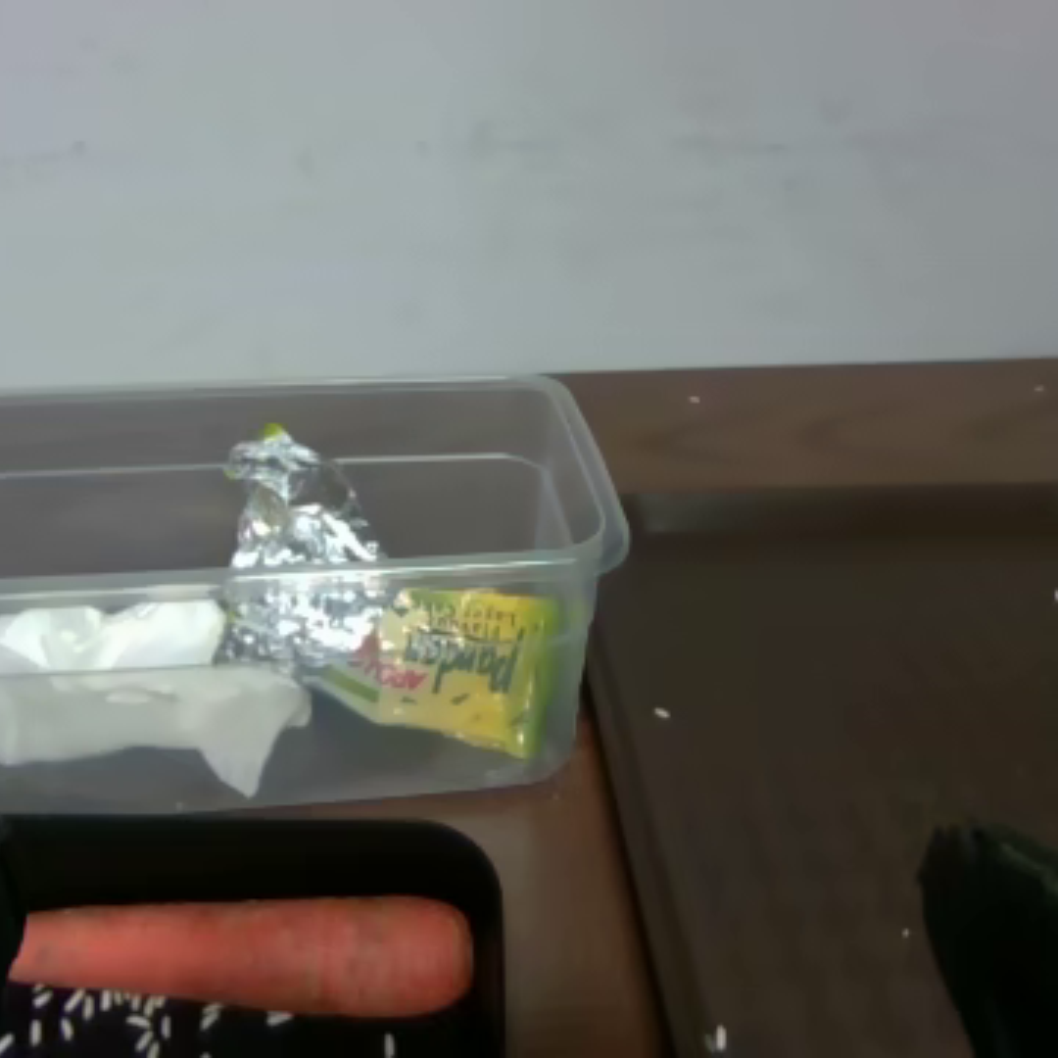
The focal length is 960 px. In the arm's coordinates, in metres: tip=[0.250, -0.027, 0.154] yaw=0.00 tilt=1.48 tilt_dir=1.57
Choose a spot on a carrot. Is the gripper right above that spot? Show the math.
Carrot: at (242, 947)
Spot straight below the gripper: below the image
Offset right in the image ≈ -0.059 m
Offset up in the image ≈ 0.090 m
Image right, in the arm's axes = (cos(yaw), sin(yaw)) = (cos(0.00), sin(0.00)) = (1.000, 0.000)
Image up, in the arm's axes = (-sin(yaw), cos(yaw)) = (0.000, 1.000)
Move = offset right × image right + offset up × image up = -0.059 × (1.000, 0.000) + 0.090 × (0.000, 1.000) = (-0.059, 0.090) m
Target = tip + move = (0.250, -0.027) + (-0.059, 0.090) = (0.191, 0.063) m
Length of the move = √((-0.059)² + 0.090²) = 0.108 m
Lined up (within 0.02 m)? 0.108 ≥ 0.02, so no
